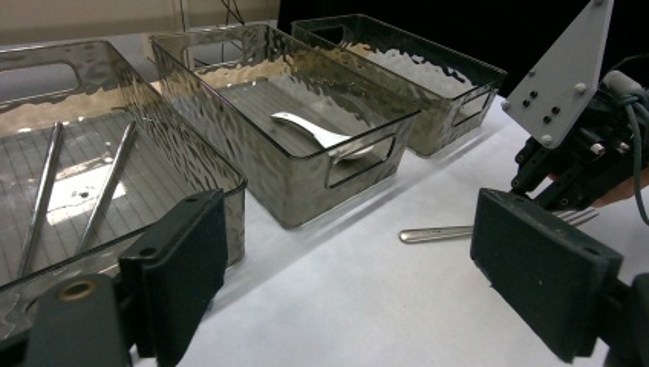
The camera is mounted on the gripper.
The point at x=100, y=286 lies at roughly 0.063 m from the camera.
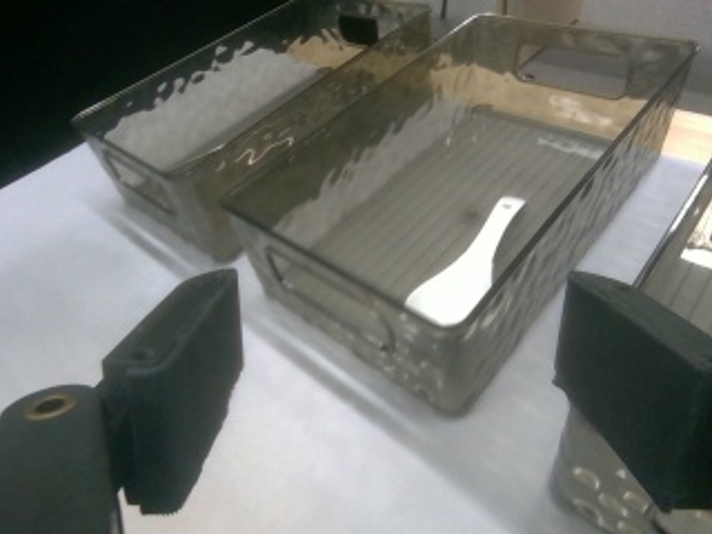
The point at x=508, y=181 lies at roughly 0.345 m from the camera.
